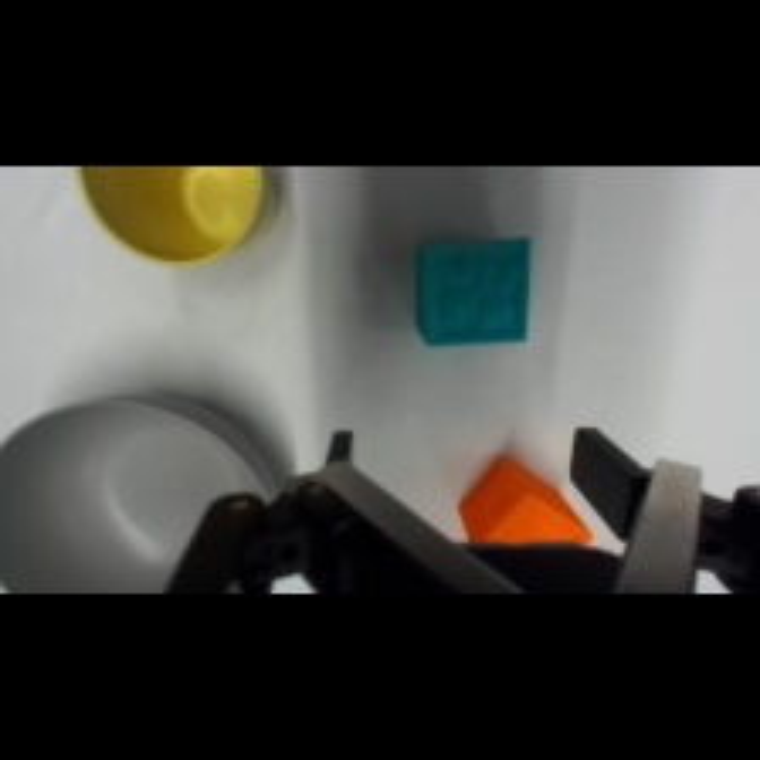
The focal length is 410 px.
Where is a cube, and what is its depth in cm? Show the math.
Position in the image: (473, 293)
Edge pixels: (473, 242), (473, 344)
Span in pixels = 344 - 242 = 102 px
Actual span ≈ 5.3 cm
Distance = focal length × actual span / span in pixels = 410 × 5.3 / 102 = 21.3 cm
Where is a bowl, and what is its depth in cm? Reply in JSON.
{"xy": [120, 493], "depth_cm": 29.5}
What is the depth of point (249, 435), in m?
0.289
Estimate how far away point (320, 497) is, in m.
0.104
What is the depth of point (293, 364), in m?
0.277
